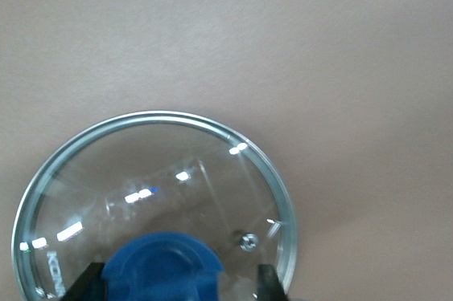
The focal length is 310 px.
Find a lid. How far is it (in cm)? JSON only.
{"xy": [139, 175], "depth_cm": 19.9}
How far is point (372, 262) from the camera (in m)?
0.228
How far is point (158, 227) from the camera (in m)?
0.206
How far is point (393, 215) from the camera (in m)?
0.224
